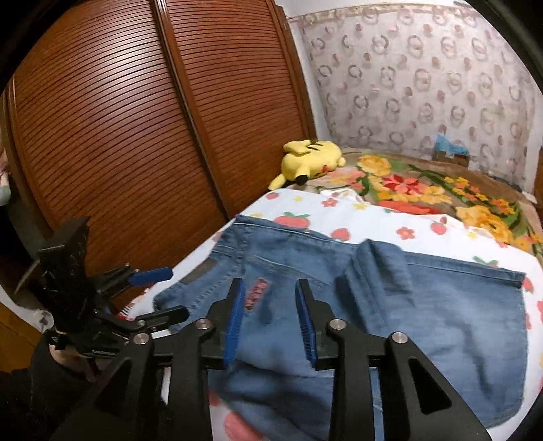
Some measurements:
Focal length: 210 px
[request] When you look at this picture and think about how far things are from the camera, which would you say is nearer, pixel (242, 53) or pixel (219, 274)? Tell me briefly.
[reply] Pixel (219, 274), by the look of it.
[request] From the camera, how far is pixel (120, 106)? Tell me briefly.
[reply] Around 0.486 m.
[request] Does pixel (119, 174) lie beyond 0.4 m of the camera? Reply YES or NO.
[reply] YES
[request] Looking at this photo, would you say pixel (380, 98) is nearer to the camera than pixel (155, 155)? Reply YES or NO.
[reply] NO
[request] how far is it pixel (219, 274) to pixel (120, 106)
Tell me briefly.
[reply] roughly 0.650 m
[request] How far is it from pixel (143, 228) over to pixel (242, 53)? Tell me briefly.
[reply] About 0.894 m.
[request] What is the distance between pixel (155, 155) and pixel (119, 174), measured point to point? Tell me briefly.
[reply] Just about 0.144 m.
